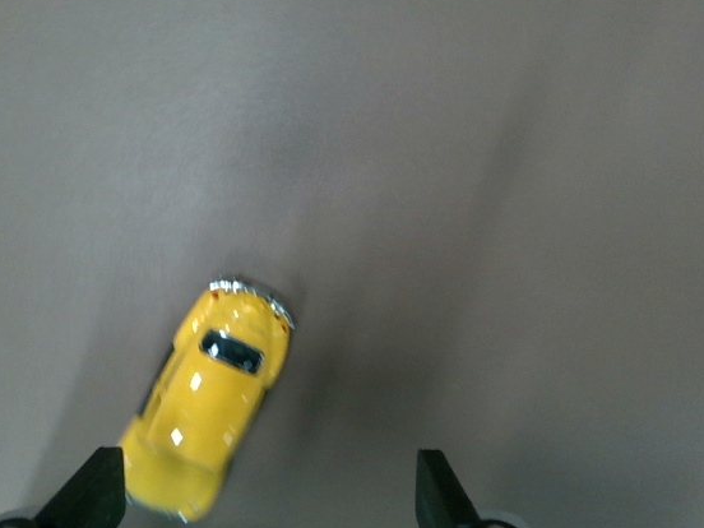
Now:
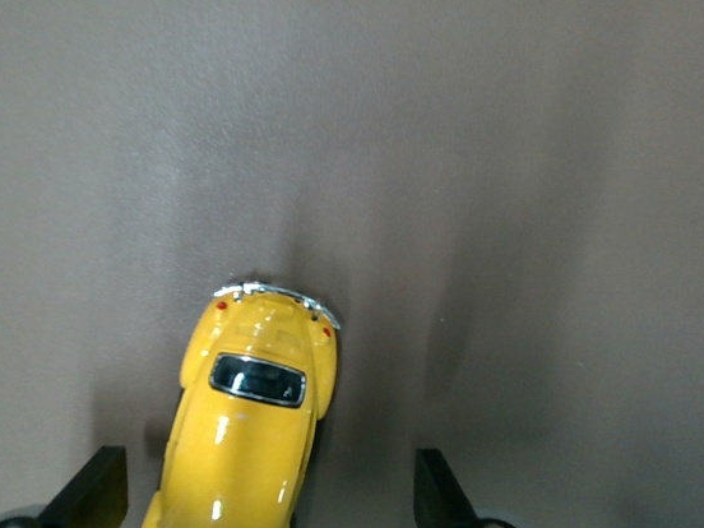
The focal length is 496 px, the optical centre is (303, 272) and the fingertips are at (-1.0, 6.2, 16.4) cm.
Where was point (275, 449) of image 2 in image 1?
[233, 403]
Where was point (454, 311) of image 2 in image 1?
[378, 326]
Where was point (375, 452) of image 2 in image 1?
[301, 420]
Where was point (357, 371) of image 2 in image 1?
[301, 359]
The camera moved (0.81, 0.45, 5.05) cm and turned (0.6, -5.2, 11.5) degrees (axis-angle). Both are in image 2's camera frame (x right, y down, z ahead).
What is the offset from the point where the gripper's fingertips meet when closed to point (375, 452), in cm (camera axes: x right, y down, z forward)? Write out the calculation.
In image 1: (301, 420)
Lens distortion: small
With the camera's turn undone = (301, 420) rotated by (-0.6, 5.2, -11.5) degrees = (376, 419)
Shift in y = 419 - 452 = -33 px
Pixels from centre = 419 - 272 = 147 px
Depth = (focal length * move down - pixels from centre * move ahead) / shift = (496 * 0.45 - 147 * 5.05) / (-33) = (223.2 - 742.35) / (-33) = -519.15 / (-33) = 15.7 cm
Right of the camera = (x - centre x) * depth / focal length = (375 - 303) * 15.7 / 496 = 2.3 cm
Down from the camera = (y - centre y) * depth / focal length = (452 - 272) * 15.7 / 496 = 5.7 cm
From the fingertips = (right, down, depth) - fingertips = (2.3, 5.7, 15.7) - (-1.0, 6.2, 16.4) = (3.3, -0.5, -0.7) cm
Between the fingers? maybe
